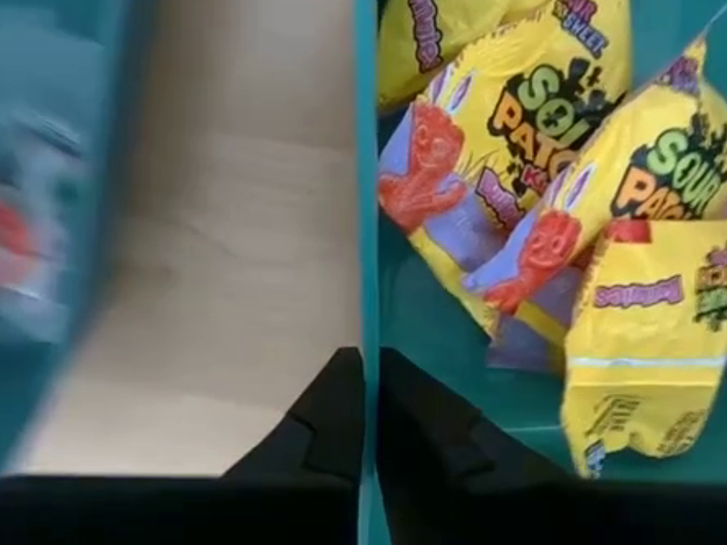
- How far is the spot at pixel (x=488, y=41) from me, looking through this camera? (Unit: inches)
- about 4.9 in
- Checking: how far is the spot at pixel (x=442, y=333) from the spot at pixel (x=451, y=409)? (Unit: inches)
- about 3.6 in
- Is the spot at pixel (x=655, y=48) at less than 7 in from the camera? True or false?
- true
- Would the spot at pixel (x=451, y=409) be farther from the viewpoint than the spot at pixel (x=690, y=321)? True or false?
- false
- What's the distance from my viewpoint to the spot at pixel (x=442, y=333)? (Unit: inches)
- about 6.6 in
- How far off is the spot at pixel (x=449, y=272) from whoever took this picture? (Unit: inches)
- about 5.4 in
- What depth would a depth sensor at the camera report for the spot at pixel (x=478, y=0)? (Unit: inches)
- about 5.2 in
